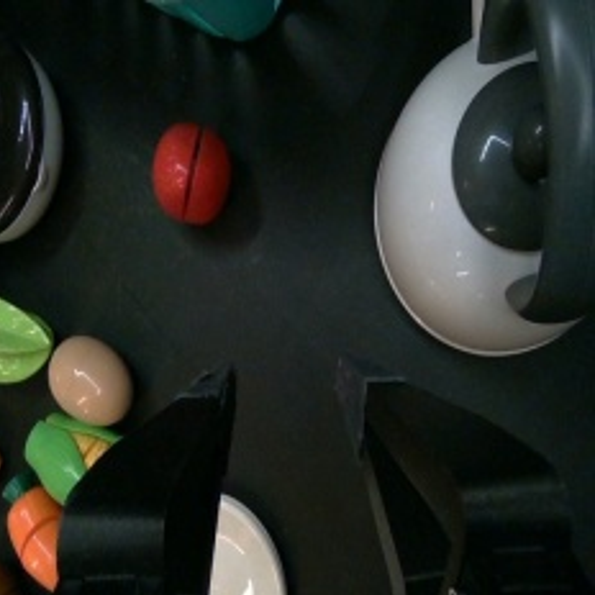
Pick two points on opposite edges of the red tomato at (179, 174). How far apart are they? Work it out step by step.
True size: about 4.5 cm
Edge pixels: (152, 174), (229, 174)
Apparent size = 229 - 152 = 77 px
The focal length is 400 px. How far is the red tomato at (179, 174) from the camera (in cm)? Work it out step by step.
Depth = focal length * true size / apparent size = 400 * 4.5 / 77 = 23.4 cm
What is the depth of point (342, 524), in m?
0.25
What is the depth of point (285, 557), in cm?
25.6
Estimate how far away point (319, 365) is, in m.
0.25
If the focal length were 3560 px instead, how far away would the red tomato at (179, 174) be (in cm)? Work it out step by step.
Depth = focal length * true size / apparent size = 3560 * 4.5 / 77 = 208.1 cm
